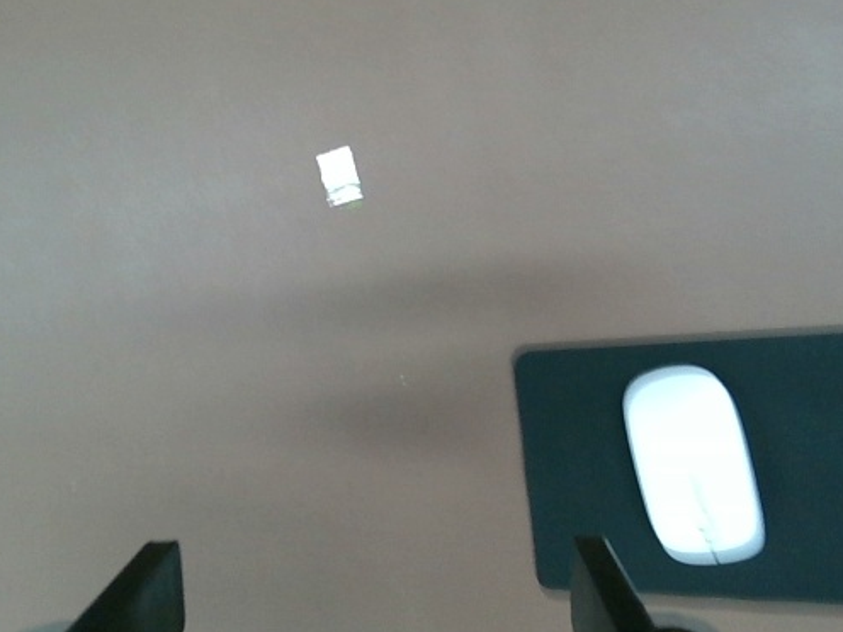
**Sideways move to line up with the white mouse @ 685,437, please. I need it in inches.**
Best guess: 6.3 in to the right.

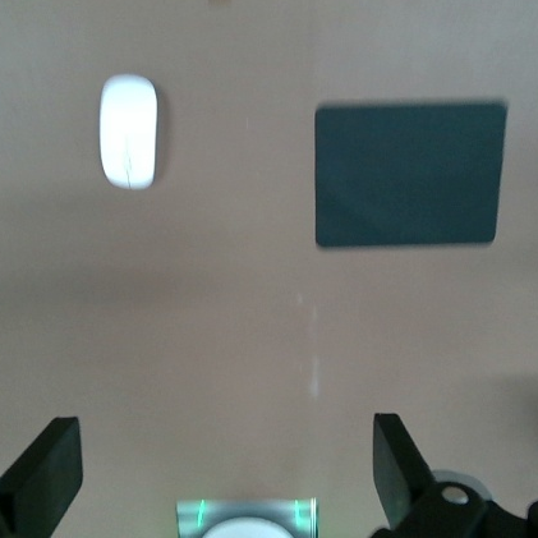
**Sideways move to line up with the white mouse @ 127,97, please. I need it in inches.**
Best guess: 5.1 in to the left.

